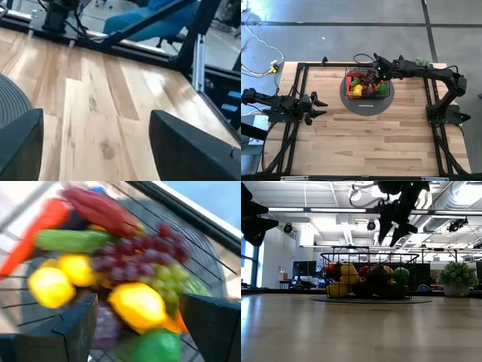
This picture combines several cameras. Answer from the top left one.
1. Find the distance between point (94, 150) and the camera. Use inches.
15.5
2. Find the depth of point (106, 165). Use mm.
374
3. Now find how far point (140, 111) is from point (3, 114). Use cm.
24.6
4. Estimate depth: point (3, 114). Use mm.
386
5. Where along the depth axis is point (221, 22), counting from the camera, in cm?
519.2
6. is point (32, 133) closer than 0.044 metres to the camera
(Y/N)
N
